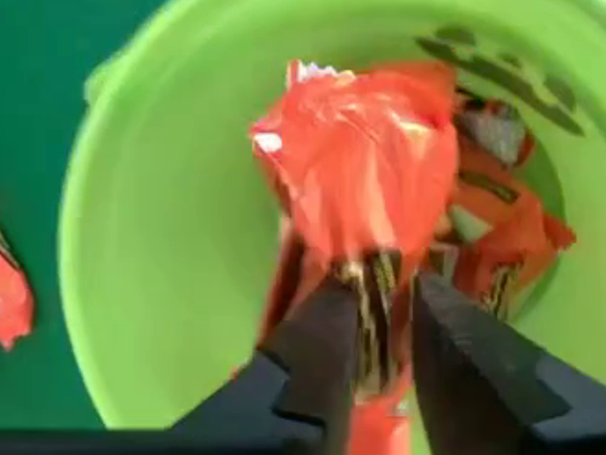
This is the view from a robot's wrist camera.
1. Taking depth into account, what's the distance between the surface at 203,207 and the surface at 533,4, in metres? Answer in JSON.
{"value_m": 0.110}
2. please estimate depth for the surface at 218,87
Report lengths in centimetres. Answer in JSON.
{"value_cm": 16.3}
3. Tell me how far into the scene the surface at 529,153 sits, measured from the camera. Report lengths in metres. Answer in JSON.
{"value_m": 0.193}
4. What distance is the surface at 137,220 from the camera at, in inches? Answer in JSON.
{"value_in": 6.3}
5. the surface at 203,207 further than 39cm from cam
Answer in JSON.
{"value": false}
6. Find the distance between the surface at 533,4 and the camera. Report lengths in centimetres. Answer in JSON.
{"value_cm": 12.1}
